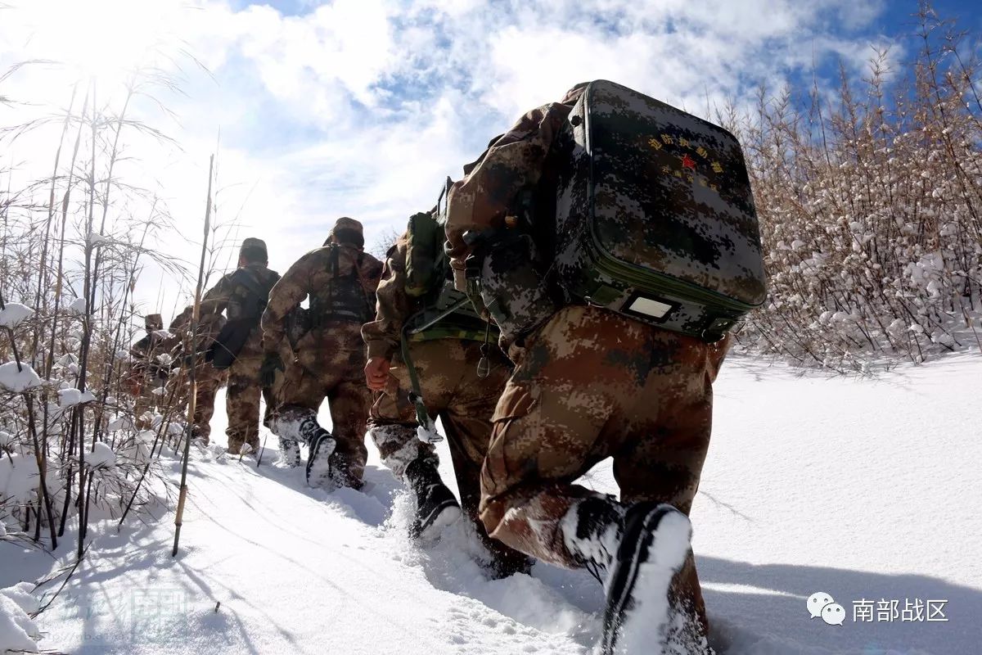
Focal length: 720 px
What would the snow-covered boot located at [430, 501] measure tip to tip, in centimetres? 27.1 centimetres or so.
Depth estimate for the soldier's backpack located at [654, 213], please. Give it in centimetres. It's roughly 147.8 centimetres from the lens.
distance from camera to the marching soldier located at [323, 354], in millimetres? It's 3956 millimetres away.
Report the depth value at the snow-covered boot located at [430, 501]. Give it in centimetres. Somewhere near 238.6 centimetres.
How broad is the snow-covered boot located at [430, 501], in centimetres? Probably around 13.1 centimetres.
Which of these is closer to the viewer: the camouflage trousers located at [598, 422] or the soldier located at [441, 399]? Should be the camouflage trousers.
